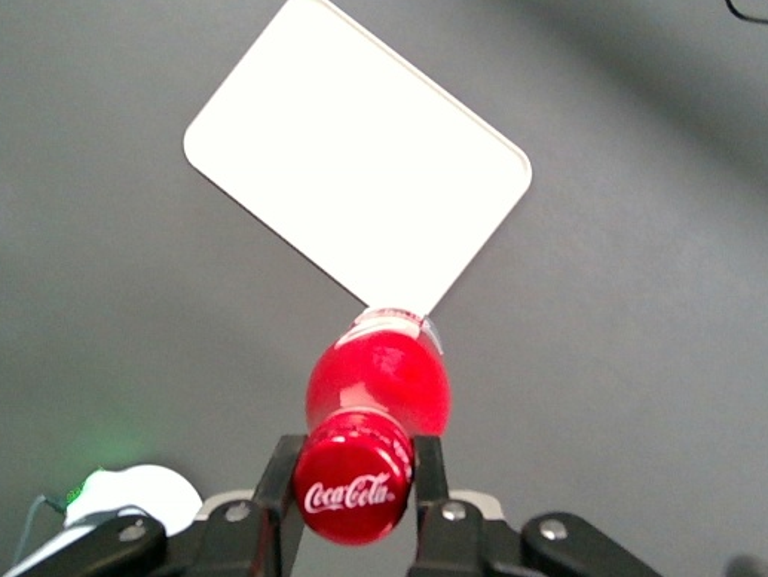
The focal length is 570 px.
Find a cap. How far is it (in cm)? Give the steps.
Location: (354, 469)
Opposite edges: (353, 409), (353, 545)
Apparent span = 545 - 409 = 136 px
Real span ≈ 3.1 cm
Depth = focal length · real span / apparent span = 570 · 3.1 / 136 = 13.0 cm
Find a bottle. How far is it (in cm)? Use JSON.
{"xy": [379, 391], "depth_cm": 17.1}
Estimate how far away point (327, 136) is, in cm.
70.0
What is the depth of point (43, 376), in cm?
71.3
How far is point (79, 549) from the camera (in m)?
0.10
